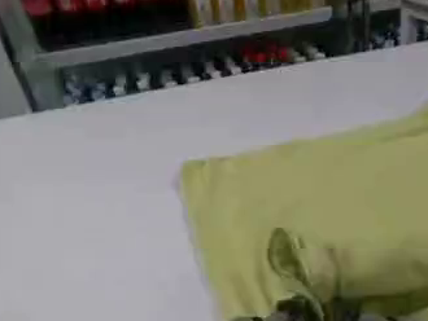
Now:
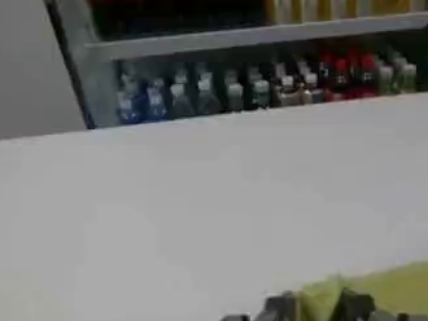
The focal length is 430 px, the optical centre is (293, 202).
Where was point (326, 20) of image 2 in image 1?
[242, 19]
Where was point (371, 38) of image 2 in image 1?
[284, 33]
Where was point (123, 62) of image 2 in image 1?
[66, 71]
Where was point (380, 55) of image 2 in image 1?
[295, 48]
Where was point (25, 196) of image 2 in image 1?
[20, 149]
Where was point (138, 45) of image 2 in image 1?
[79, 53]
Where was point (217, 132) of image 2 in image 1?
[151, 101]
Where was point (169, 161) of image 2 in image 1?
[119, 120]
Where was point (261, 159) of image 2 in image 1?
[182, 113]
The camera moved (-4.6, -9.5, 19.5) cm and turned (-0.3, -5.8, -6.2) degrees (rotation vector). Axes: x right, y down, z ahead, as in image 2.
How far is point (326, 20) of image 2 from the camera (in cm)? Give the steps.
Same point in image 1: (242, 19)
Lens distortion: small
With the camera's turn undone = (242, 19) rotated by (0.3, 5.8, 6.2) degrees = (306, 15)
Shift in x = 306 - 326 = -20 px
Pixels from centre = 306 - 293 = 13 px
Depth = (focal length * move right - pixels from centre * move ahead) / shift = (430 * (-4.6) - 13 * 19.5) / (-20) = (-1978 - 253.5) / (-20) = -2231.5 / (-20) = 111.6 cm
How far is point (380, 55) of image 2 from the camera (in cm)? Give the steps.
Same point in image 1: (295, 48)
Lens distortion: small
With the camera's turn undone = (295, 48) rotated by (0.3, 5.8, 6.2) degrees = (356, 48)
Shift in x = 356 - 380 = -24 px
Pixels from centre = 356 - 293 = 63 px
Depth = (focal length * move right - pixels from centre * move ahead) / shift = (430 * (-4.6) - 63 * 19.5) / (-24) = (-1978 - 1228.5) / (-24) = -3206.5 / (-24) = 133.6 cm
